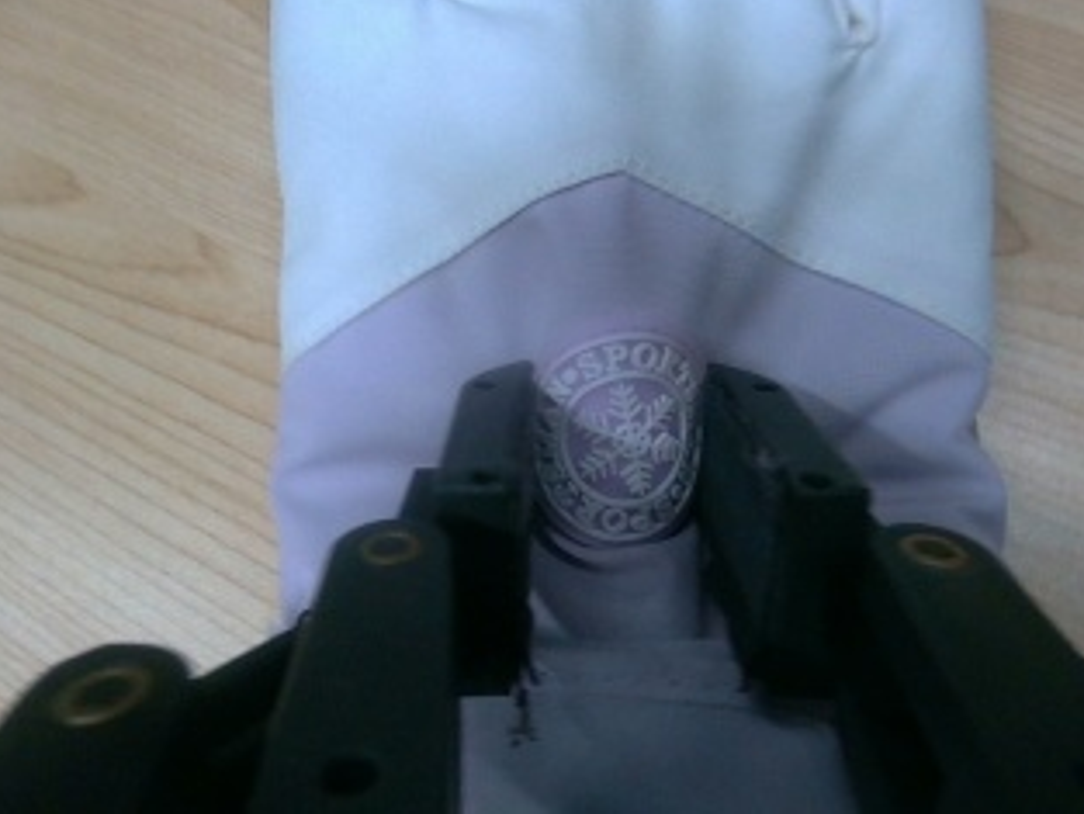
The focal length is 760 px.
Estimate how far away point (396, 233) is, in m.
0.092
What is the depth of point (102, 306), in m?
0.142
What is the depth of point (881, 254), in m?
0.089
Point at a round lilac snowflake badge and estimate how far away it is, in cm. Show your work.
Position in the image: (621, 389)
Edge pixels: (613, 546), (622, 335)
Size in the image = √((622 − 613)² + (546 − 335)²) = 211 px
Physical size ≈ 2.5 cm
Depth = focal length × physical size / size in the image = 760 × 2.5 / 211 = 9.0 cm
